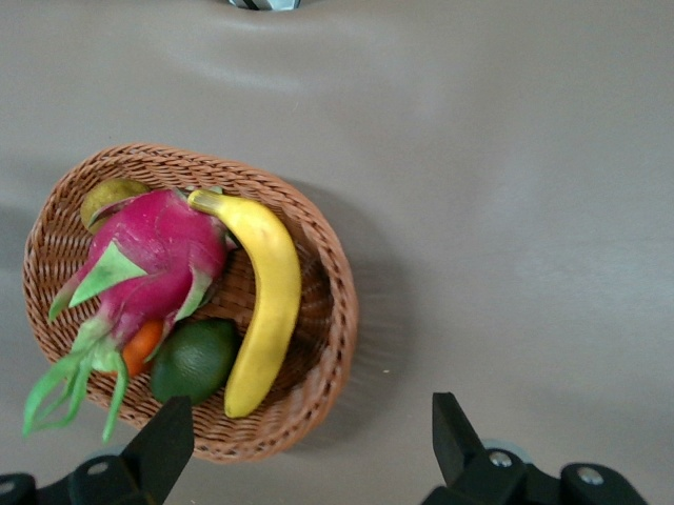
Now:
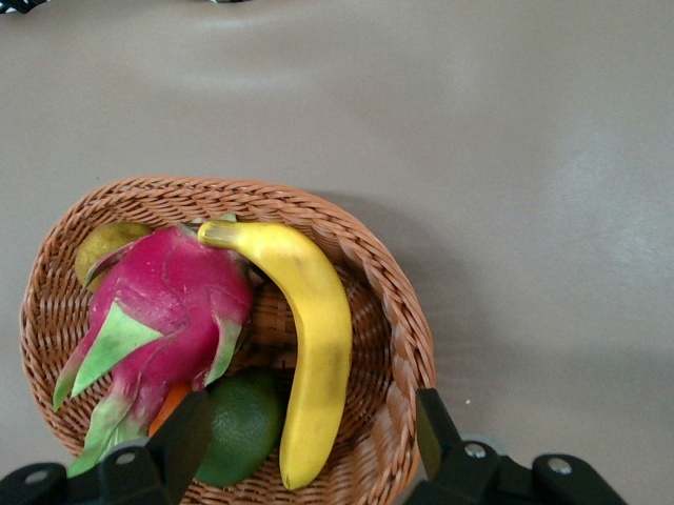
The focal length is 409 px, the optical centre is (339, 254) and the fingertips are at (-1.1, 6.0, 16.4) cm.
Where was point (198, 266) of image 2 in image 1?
[184, 224]
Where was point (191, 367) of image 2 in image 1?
[165, 305]
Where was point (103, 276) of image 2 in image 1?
[105, 220]
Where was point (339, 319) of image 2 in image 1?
[290, 285]
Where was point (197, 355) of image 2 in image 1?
[171, 295]
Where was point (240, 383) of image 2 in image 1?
[204, 326]
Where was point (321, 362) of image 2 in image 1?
[271, 317]
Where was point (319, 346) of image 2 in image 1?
[271, 304]
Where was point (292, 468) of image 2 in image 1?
[234, 399]
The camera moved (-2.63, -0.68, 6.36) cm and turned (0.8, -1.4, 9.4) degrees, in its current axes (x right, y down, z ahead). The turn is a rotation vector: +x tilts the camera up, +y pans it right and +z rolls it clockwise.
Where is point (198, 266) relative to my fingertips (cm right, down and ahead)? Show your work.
Match in image 1: (184, 224)
Lens distortion: small
With the camera's turn undone = (184, 224) rotated by (-0.8, 1.4, -9.4) degrees = (193, 255)
Parallax in y = 255 - 266 = -11 px
Pixels from centre = 255 - 254 = 1 px
Depth = (focal length * move down - pixels from centre * move ahead) / parallax = (409 * (-0.68) - 1 * 6.36) / (-11) = (-278.12 - 6.36) / (-11) = -284.48 / (-11) = 25.9 cm
Right of the camera = (x - centre x) * depth / focal length = (198 - 339) * 25.9 / 409 = -8.9 cm
Down from the camera = (y - centre y) * depth / focal length = (266 - 254) * 25.9 / 409 = 0.8 cm
Offset = (right, down, depth) - fingertips = (-8.9, 0.8, 25.9) - (-1.1, 6.0, 16.4) = (-7.8, -5.2, 9.5) cm
Would the fingertips close on that exact spot? no
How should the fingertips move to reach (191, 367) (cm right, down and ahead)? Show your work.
Match in image 1: (165, 305)
Lens distortion: small
With the camera's turn undone = (165, 305) rotated by (-0.8, 1.4, -9.4) degrees = (187, 337)
Parallax in y = 337 - 367 = -30 px
Pixels from centre = 337 - 254 = 83 px
Depth = (focal length * move down - pixels from centre * move ahead) / parallax = (409 * (-0.68) - 83 * 6.36) / (-30) = (-278.12 - 527.88) / (-30) = -806 / (-30) = 26.9 cm
Right of the camera = (x - centre x) * depth / focal length = (191 - 339) * 26.9 / 409 = -9.7 cm
Down from the camera = (y - centre y) * depth / focal length = (367 - 254) * 26.9 / 409 = 7.4 cm
Offset = (right, down, depth) - fingertips = (-9.7, 7.4, 26.9) - (-1.1, 6.0, 16.4) = (-8.6, 1.4, 10.5) cm
Would the fingertips close on that exact spot? no
